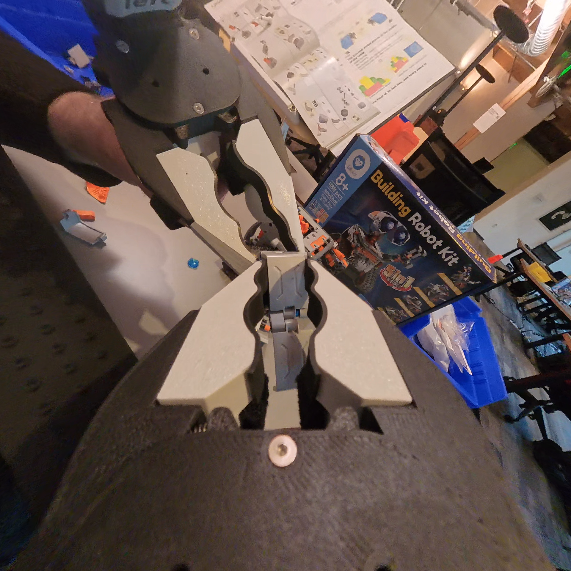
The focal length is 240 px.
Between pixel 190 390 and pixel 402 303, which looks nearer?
pixel 190 390

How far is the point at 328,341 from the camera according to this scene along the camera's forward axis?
0.08 metres

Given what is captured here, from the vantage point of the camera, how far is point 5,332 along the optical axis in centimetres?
20.1

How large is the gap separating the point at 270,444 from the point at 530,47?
701.6 cm

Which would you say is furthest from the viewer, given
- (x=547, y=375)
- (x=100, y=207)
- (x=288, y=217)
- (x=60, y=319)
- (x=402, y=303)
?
(x=547, y=375)

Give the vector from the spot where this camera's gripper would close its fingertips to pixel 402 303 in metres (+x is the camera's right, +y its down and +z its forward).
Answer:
(0.224, 0.049, 0.309)

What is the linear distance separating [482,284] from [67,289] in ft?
1.77

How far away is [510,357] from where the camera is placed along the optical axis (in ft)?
10.23

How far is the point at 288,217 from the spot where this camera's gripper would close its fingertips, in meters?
0.03

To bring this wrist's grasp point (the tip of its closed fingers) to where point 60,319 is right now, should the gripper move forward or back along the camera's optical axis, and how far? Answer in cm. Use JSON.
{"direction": "forward", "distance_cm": 7.3}

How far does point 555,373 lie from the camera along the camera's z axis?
1744mm

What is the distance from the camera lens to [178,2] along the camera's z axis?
0.13 metres

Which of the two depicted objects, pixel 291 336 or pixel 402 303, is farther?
pixel 402 303

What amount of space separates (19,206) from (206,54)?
27.1 cm

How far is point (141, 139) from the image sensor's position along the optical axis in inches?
5.13

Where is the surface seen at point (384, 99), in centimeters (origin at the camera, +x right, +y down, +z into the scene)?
(18.5, -34.7, 44.8)

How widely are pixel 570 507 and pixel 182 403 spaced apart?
3.39 m

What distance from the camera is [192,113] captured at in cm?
13.7

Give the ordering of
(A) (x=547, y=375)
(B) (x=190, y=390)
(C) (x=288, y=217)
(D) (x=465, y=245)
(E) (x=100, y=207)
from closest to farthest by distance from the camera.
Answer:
(B) (x=190, y=390) → (C) (x=288, y=217) → (E) (x=100, y=207) → (D) (x=465, y=245) → (A) (x=547, y=375)

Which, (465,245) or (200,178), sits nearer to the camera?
(200,178)

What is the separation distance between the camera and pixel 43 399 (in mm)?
192

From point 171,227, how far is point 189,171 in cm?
4.8

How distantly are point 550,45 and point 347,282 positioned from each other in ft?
23.40

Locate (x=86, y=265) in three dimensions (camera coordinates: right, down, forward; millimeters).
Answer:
(-232, -24, 280)

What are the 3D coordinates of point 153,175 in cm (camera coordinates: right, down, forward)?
(-7.3, -6.1, 13.2)

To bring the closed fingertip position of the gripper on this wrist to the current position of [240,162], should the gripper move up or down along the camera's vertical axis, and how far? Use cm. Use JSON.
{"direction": "up", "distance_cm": 6.4}

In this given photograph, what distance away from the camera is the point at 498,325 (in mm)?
3547
